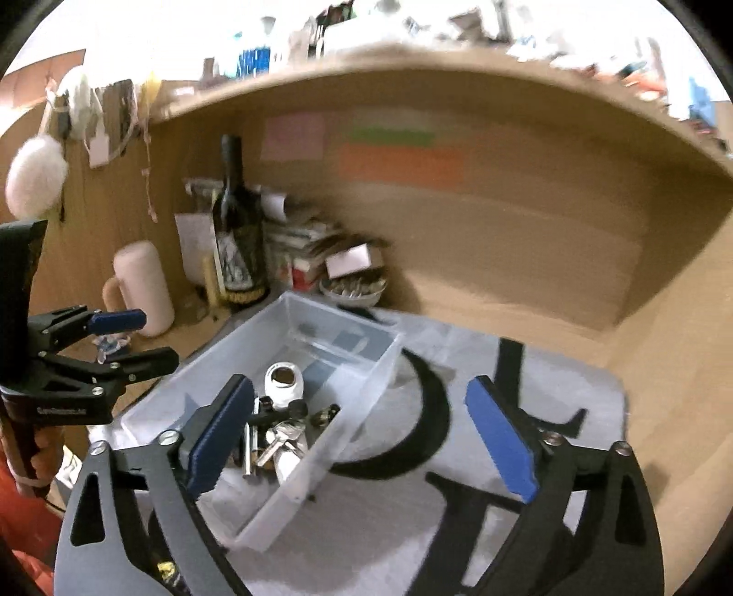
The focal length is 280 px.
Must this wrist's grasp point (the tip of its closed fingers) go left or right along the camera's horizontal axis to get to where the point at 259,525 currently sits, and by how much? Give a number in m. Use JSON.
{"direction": "left", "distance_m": 0.065}

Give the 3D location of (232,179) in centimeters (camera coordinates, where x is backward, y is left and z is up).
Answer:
(-32.9, 17.2, 17.1)

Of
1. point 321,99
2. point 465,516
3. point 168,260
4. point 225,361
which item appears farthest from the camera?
point 168,260

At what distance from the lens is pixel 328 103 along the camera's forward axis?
353 mm

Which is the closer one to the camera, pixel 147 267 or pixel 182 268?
pixel 147 267

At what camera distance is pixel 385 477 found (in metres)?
0.229

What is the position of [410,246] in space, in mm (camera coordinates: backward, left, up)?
(-453, -84, 97)

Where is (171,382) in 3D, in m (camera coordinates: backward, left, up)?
(-0.219, 0.178, -0.073)

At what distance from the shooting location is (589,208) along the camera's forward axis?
28.8cm

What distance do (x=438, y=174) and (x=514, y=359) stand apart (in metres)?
0.291

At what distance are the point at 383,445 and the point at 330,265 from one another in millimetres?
282

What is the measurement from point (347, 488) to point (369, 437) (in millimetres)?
62

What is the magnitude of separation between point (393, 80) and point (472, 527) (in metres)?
0.411

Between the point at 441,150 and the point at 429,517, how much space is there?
447 mm

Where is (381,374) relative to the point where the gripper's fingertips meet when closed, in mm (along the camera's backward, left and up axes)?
(-157, -22, -35)

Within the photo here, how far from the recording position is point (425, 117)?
0.340 metres

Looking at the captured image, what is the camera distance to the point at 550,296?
37.9cm

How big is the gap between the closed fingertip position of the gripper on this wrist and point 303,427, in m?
0.157

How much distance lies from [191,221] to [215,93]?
0.836 feet

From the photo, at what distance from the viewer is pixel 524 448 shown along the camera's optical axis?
6.3 cm

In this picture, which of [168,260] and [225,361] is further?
[168,260]

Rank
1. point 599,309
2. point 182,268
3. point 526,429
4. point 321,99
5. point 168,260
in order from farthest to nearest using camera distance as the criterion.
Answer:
point 182,268, point 168,260, point 599,309, point 321,99, point 526,429

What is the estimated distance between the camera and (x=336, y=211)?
0.480 metres

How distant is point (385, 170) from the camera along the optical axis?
0.410 m

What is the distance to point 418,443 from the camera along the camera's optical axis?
0.858 ft

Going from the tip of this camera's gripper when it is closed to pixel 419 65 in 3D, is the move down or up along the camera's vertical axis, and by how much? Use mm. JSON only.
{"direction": "up", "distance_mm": 217}

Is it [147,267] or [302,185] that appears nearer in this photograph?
[147,267]
